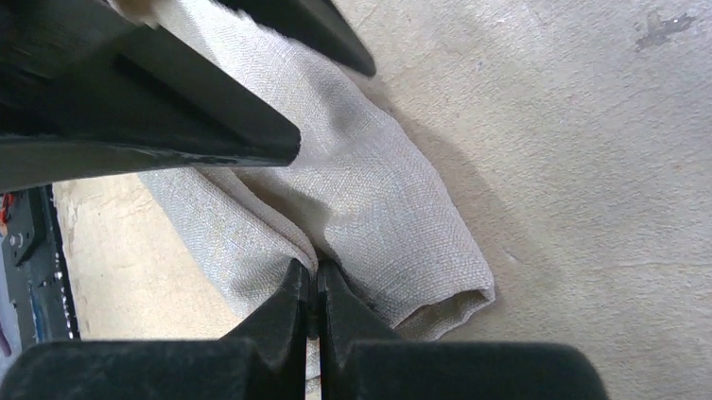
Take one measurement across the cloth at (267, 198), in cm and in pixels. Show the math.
Actual size: about 8.5 cm
Opposite edges: (193, 255), (382, 112)
Apparent size = sqrt((382 - 193)^2 + (255 - 112)^2) = 237 px
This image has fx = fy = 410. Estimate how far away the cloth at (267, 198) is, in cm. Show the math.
Distance = focal length * actual size / apparent size = 410 * 8.5 / 237 = 14.7 cm
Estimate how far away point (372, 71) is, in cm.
11.1
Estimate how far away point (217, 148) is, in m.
0.106
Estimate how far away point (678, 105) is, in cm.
9.3
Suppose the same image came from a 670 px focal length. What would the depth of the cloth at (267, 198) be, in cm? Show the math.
Distance = focal length * actual size / apparent size = 670 * 8.5 / 237 = 24.0 cm
